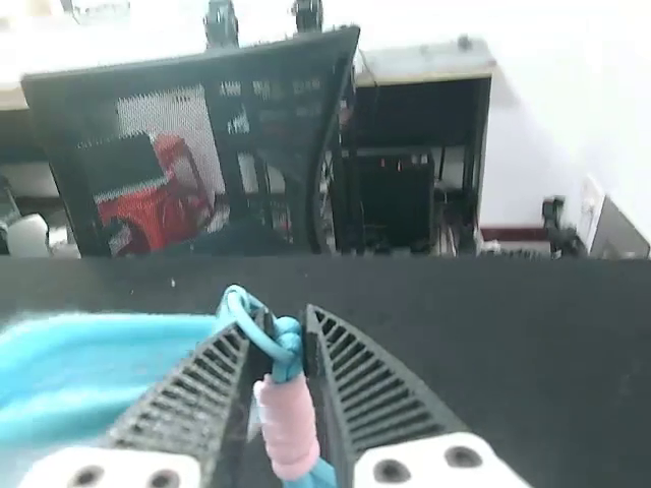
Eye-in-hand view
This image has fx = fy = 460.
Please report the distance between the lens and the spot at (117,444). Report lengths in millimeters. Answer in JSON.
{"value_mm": 80}
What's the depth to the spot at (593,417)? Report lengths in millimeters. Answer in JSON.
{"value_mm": 276}
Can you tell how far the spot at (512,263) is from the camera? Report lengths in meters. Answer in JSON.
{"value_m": 0.406}
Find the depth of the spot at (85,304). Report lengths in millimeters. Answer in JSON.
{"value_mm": 439}
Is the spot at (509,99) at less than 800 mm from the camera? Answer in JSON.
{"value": false}
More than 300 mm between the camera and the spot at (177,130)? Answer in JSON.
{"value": true}
